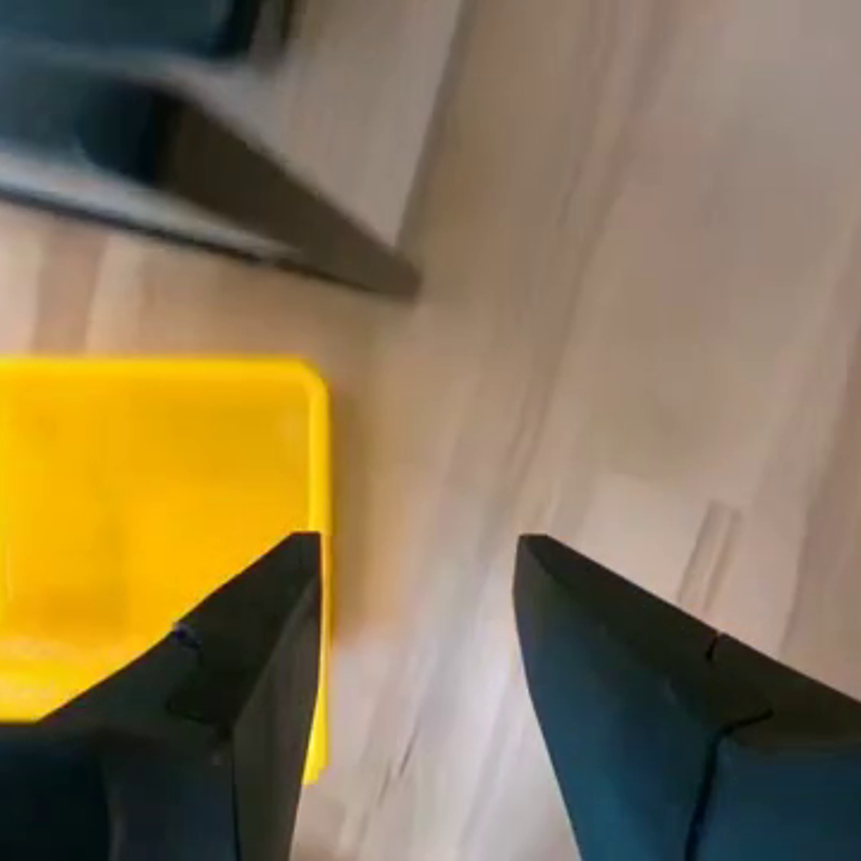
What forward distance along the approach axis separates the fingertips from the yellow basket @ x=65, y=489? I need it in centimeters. 15.1 cm
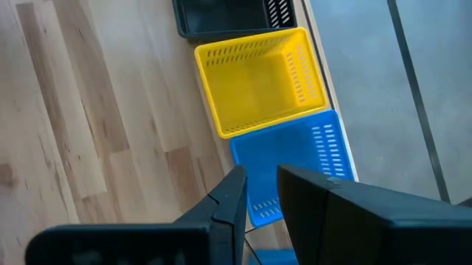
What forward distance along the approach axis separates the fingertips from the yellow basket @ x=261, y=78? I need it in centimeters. 28.2 cm
